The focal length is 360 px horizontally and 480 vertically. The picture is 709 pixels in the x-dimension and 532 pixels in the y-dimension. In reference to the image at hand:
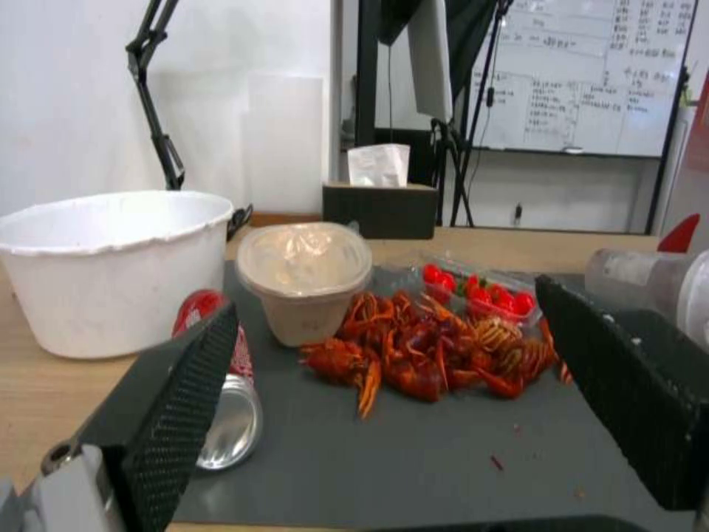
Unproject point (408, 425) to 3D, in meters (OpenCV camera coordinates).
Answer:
(0.044, 0.095, 0.290)

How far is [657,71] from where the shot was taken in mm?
2398

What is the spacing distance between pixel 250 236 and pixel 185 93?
48.1 centimetres

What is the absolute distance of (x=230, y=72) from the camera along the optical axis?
75.6cm

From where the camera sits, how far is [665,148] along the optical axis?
2.54 metres

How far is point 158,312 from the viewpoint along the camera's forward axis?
0.35m

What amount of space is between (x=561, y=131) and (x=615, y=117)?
15.17 inches

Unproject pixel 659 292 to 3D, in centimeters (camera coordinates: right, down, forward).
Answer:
(35.1, 2.0, 40.6)

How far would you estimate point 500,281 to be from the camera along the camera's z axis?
0.54 meters

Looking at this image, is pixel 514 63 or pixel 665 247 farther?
pixel 514 63

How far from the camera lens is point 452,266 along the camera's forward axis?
60.0 cm

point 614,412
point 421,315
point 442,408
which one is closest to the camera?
point 614,412

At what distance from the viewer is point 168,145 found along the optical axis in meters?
0.66

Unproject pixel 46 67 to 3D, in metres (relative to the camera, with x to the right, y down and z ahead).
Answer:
(-0.644, -0.317, 0.748)

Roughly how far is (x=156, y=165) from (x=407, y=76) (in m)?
2.02

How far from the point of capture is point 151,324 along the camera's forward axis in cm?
35.4

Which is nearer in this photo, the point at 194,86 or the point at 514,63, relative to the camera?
the point at 194,86

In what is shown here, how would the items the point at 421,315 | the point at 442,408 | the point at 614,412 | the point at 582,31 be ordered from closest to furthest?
the point at 614,412 → the point at 442,408 → the point at 421,315 → the point at 582,31

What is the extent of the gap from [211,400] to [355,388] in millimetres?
238

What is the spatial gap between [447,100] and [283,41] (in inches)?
26.81

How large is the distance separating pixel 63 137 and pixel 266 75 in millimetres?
475

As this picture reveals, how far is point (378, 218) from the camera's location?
0.72 m

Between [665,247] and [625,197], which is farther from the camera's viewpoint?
[625,197]
